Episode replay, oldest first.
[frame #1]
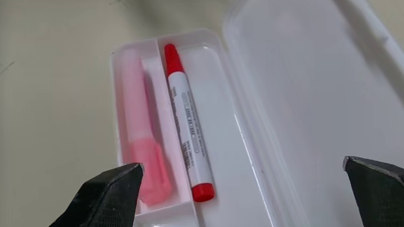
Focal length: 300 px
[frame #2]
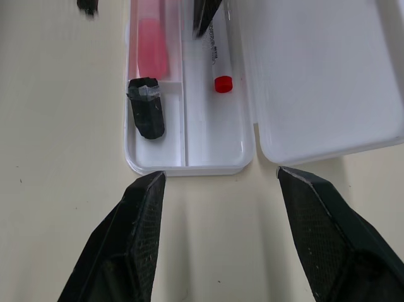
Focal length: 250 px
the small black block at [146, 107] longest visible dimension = 0.039m
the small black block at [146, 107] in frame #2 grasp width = 0.018m
